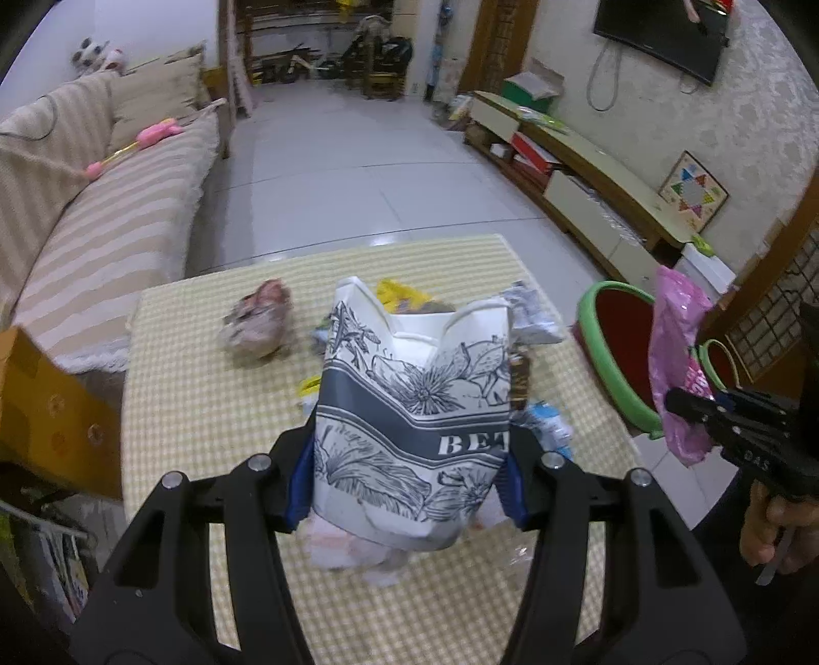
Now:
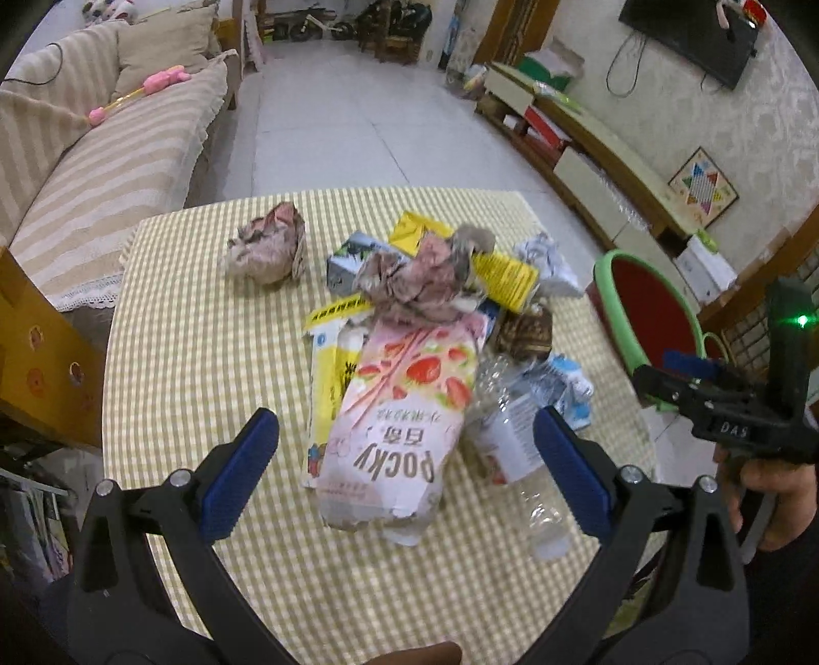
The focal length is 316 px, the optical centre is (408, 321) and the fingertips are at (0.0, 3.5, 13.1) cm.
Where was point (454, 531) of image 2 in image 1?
[442, 569]
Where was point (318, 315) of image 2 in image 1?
[309, 384]
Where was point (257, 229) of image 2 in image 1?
[248, 308]
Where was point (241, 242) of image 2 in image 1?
[235, 320]
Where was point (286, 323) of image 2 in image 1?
[282, 391]
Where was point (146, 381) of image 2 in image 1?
[160, 445]
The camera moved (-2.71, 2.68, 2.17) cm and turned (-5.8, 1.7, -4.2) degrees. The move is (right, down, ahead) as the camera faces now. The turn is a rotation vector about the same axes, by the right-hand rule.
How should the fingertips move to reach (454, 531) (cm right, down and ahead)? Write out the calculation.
Match in image 1: (442, 569)
Lens distortion: too large to triangulate
Depth by eye ≈ 19.4 cm
Right of the camera ≈ 3.4 cm
Down from the camera ≈ 15.5 cm
From the fingertips = (right, down, depth) - fingertips = (3.4, 15.5, 19.4) - (0.0, 3.5, 13.1) = (3.4, 12.0, 6.3) cm
If I closed now, would that point be between the fingertips? no
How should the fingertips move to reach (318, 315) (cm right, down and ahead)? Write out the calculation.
Match in image 1: (309, 384)
Lens distortion: too large to triangulate
Depth by eye ≈ 24.3 cm
Right of the camera ≈ -7.2 cm
Down from the camera ≈ -0.5 cm
From the fingertips = (right, down, depth) - fingertips = (-7.2, -0.5, 24.3) - (0.0, 3.5, 13.1) = (-7.2, -4.0, 11.2) cm
If I closed now, would that point be between the fingertips? no
